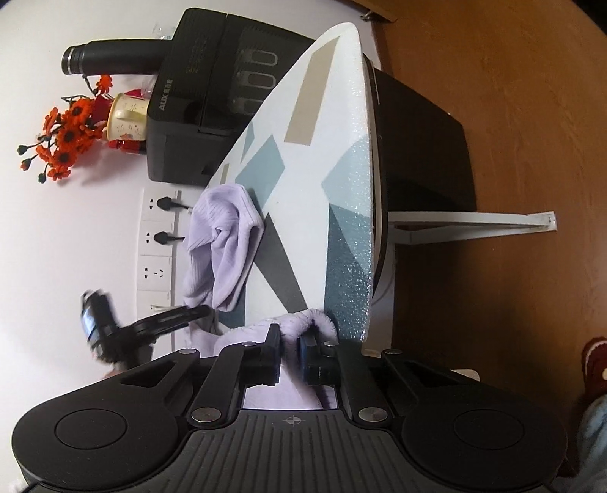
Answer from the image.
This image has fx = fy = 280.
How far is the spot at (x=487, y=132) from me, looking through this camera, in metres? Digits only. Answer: 0.673
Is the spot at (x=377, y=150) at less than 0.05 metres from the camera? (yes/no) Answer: No.
